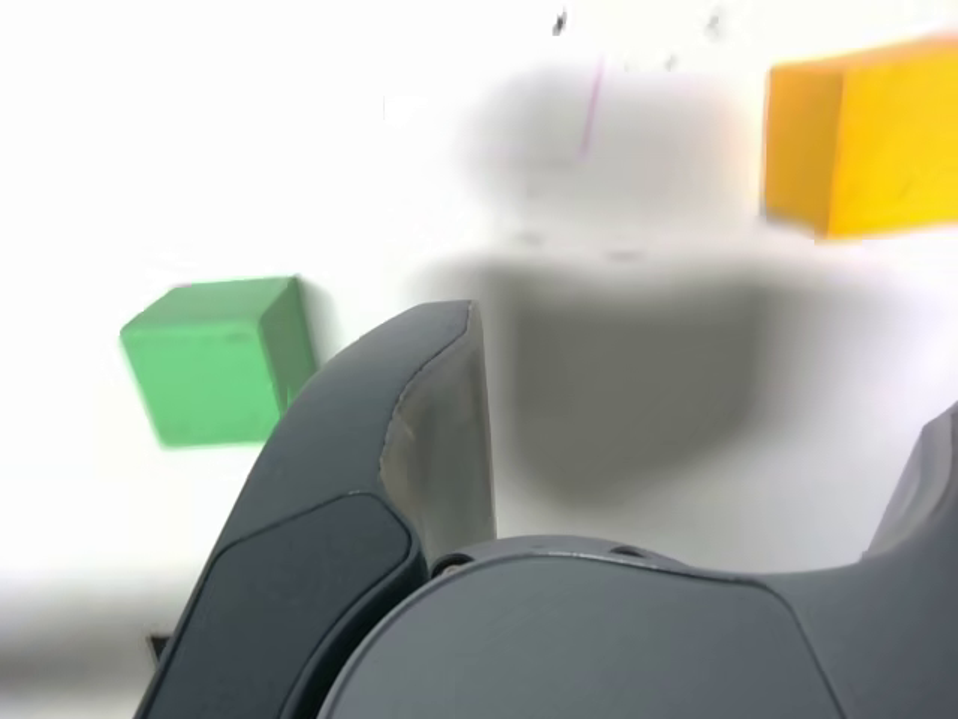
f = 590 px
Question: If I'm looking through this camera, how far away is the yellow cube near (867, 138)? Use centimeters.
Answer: Roughly 14 cm

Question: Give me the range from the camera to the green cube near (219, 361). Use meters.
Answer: Roughly 0.16 m

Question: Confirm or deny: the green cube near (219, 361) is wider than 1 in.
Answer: Yes

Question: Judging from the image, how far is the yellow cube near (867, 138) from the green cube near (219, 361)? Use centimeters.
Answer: Roughly 17 cm

